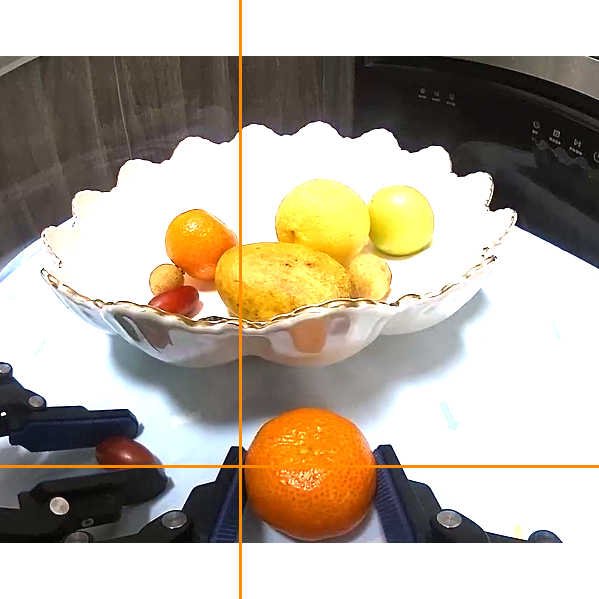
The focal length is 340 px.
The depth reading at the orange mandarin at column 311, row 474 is 88 mm.
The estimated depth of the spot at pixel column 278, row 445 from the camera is 97 mm.
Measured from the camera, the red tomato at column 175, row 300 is 175 mm away.
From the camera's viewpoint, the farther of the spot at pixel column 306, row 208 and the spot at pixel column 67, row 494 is the spot at pixel column 306, row 208.
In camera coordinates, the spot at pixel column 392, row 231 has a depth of 207 mm.
